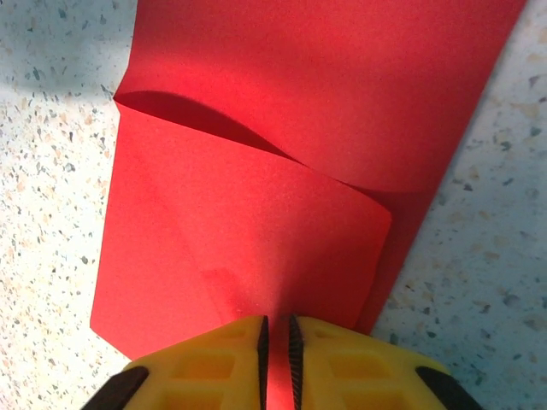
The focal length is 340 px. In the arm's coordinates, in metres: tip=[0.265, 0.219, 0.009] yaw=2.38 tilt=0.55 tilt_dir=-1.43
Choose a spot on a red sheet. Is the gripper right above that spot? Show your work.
Red sheet: pixel (329, 107)
Going straight down, the gripper lands at: (282, 329)
Gap right in the image ≈ 0.013 m
Gap up in the image ≈ 0.060 m
Image right, in the arm's axes = (cos(yaw), sin(yaw)) = (cos(2.38), sin(2.38)) = (-0.724, 0.690)
Image up, in the arm's axes = (-sin(yaw), cos(yaw)) = (-0.690, -0.724)
Move = gap right × image right + gap up × image up = 0.013 × (-0.724, 0.690) + 0.060 × (-0.690, -0.724) = (-0.051, -0.034) m
Target = tip + move = (0.265, 0.219) + (-0.051, -0.034) = (0.214, 0.185) m
Distance to move = √((-0.051)² + (-0.034)²) = 0.061 m
Lined up (within 0.02 m)? 0.061 ≥ 0.02, so no
